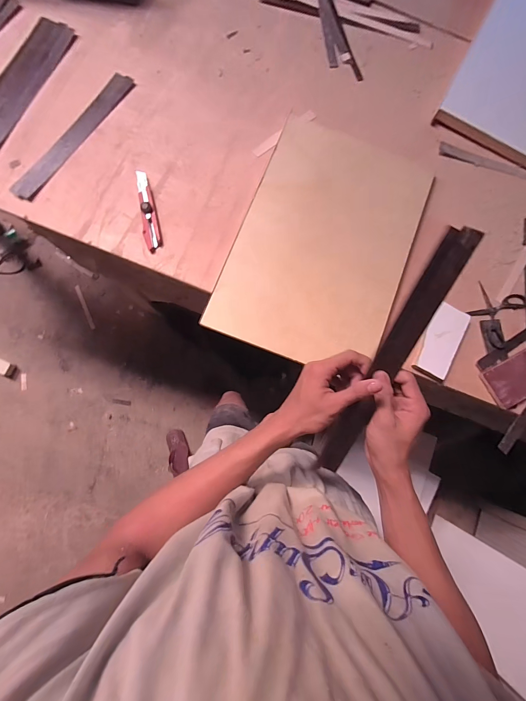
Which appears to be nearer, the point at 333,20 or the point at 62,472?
the point at 333,20

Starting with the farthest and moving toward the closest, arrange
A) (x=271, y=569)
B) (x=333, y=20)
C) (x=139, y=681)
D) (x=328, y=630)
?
(x=333, y=20), (x=271, y=569), (x=328, y=630), (x=139, y=681)

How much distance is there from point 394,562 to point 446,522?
1272 millimetres

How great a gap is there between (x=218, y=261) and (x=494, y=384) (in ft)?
1.93

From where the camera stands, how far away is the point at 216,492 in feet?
1.18

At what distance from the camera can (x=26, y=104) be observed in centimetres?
62.4

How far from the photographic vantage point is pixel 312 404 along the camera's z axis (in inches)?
14.13

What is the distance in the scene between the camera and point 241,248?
1.959 ft

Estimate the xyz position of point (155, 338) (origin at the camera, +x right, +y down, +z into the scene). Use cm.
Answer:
(-48.9, -5.2, 138.4)

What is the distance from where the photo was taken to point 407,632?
22.2 centimetres

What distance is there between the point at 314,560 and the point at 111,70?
0.94 meters

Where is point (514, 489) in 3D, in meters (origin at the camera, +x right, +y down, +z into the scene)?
(1.192, 0.656, 1.447)

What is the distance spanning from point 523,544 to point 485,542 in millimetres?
134

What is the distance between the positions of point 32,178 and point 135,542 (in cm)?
68.6

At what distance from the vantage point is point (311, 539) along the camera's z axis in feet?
1.04

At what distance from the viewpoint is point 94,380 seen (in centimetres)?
134.0

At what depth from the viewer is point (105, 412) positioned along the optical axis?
1328 millimetres

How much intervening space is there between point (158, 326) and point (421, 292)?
4.063ft

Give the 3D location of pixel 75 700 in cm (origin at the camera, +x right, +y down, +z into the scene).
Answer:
(-8.7, 16.3, 14.3)

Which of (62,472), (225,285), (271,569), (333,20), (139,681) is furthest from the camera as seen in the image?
(62,472)

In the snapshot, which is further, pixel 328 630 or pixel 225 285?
pixel 225 285

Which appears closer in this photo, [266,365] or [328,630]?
[328,630]

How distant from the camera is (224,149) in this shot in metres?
0.64
